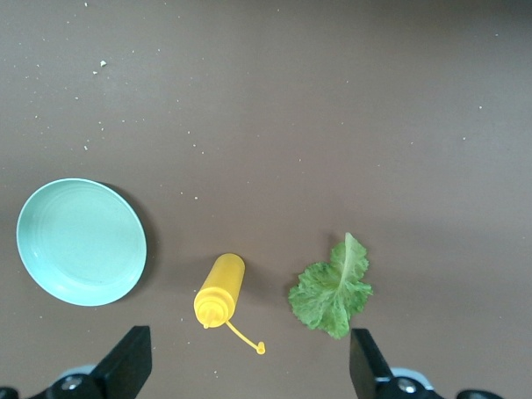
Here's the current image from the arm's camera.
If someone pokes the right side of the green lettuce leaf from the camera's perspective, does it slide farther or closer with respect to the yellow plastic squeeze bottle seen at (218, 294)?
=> closer
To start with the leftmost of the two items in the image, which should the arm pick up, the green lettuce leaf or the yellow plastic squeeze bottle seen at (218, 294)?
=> the yellow plastic squeeze bottle
